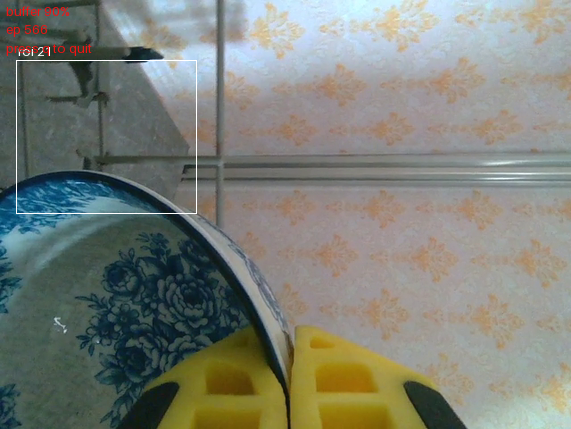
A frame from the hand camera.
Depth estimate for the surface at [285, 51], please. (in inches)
14.4 inches.
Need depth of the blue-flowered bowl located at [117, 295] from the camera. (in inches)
4.9 inches.
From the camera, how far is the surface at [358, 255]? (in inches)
18.1 inches.
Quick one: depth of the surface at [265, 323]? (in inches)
2.8 inches.
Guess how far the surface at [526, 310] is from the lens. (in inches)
15.6 inches.
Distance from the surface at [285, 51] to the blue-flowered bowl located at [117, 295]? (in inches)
12.5 inches.
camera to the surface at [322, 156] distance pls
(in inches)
19.7 inches.
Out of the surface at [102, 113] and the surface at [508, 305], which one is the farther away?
The surface at [508, 305].
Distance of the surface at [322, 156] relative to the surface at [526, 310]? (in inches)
12.4 inches.
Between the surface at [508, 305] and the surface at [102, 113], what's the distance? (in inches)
17.8 inches.
